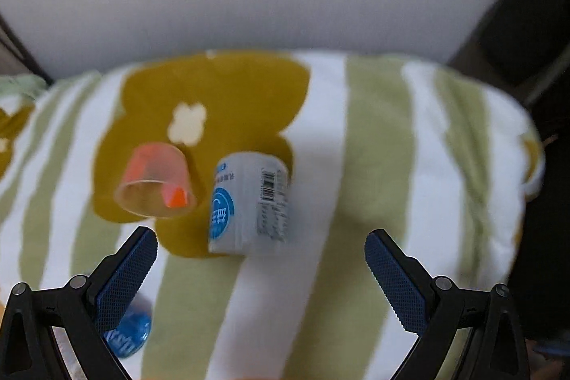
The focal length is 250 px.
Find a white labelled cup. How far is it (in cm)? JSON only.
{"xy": [250, 204], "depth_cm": 16.0}
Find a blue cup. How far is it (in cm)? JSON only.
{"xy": [129, 333], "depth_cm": 18.3}
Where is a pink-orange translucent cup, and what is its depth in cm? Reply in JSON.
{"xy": [155, 181], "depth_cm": 21.4}
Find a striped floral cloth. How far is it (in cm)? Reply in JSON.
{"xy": [375, 163], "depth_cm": 21.4}
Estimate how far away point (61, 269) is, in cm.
23.0
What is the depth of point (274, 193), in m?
0.17
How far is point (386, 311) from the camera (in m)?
0.17
